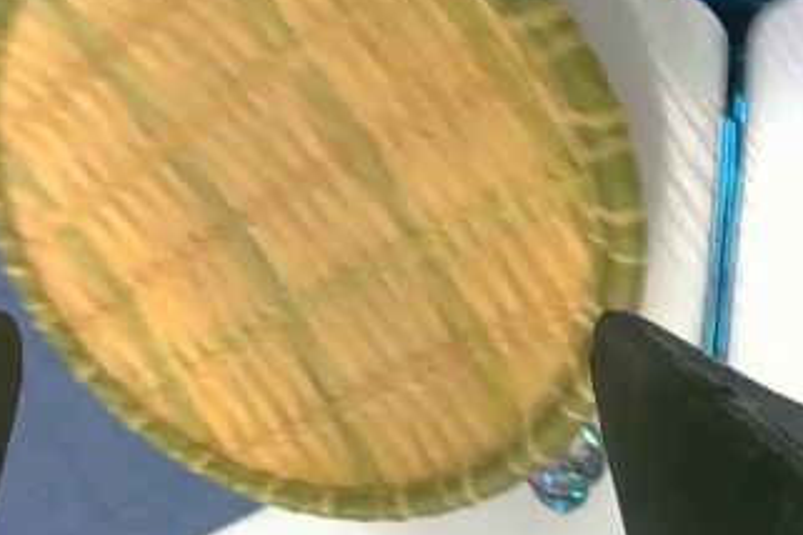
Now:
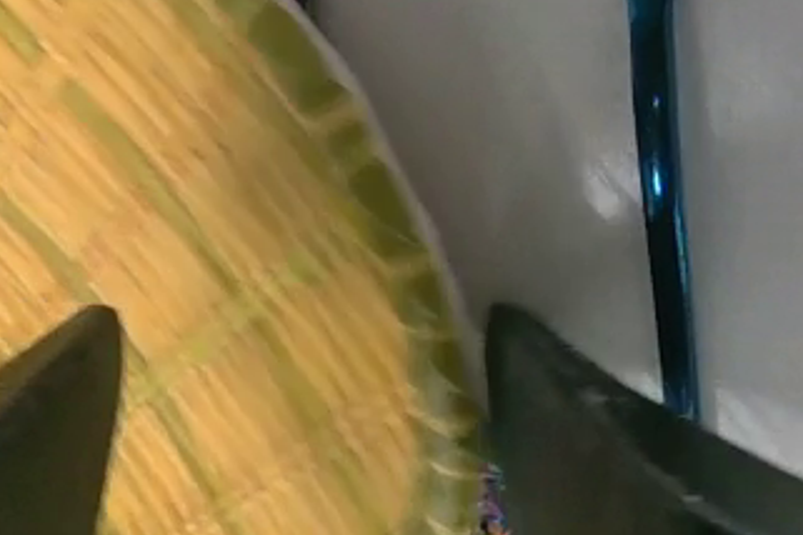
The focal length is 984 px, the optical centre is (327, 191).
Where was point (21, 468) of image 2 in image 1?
on the gripper
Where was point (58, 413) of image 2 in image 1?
on the gripper
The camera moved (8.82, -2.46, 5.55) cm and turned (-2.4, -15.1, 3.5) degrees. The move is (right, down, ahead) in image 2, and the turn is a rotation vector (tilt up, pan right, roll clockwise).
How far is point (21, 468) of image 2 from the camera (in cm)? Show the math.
Same point in image 1: it moves with the camera, so can't triangulate
Depth ≈ 9.8 cm
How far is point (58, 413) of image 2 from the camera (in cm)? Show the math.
Same point in image 1: it moves with the camera, so can't triangulate
Depth ≈ 11.2 cm
